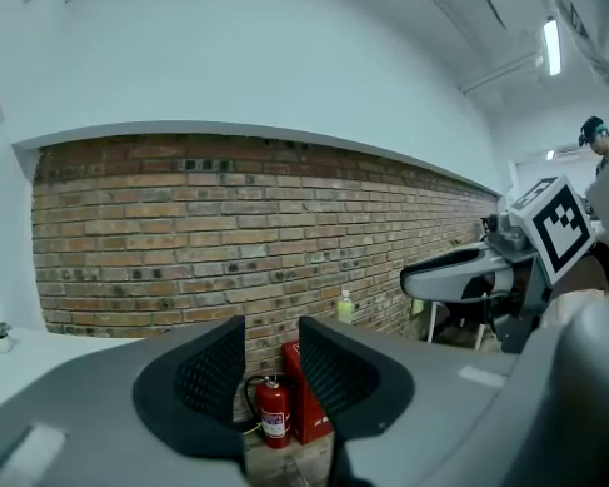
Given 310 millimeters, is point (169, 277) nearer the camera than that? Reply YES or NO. NO
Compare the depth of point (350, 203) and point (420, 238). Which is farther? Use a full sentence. Depth comparison of point (350, 203) and point (420, 238): the farther is point (420, 238).
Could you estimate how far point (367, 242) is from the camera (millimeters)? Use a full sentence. Point (367, 242) appears at a camera distance of 1021 millimeters.
